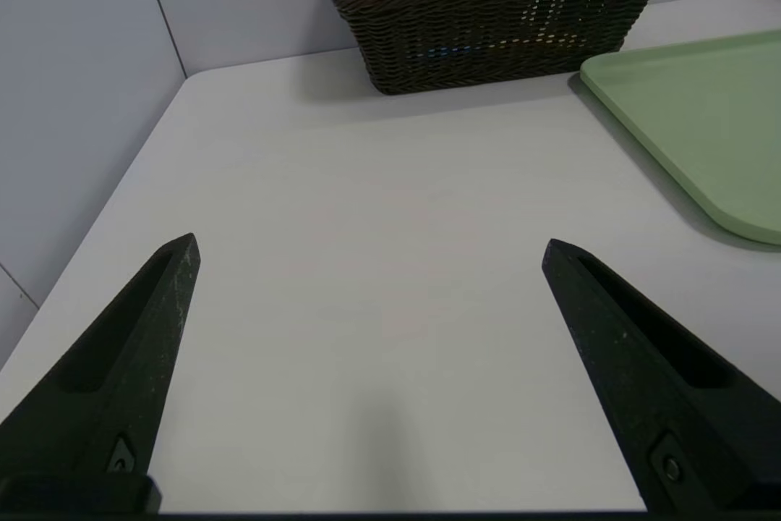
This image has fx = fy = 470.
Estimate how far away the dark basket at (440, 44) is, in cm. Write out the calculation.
Physical span ≈ 24.2 cm
Edge pixels: (359, 47), (620, 47)
Span in the image = 620 − 359 = 261 px
Distance = focal length × physical span ÷ span in the image = 470 × 24.2 ÷ 261 = 43.6 cm
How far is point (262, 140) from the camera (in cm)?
44.1
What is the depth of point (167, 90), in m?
0.56
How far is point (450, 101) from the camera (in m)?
0.44
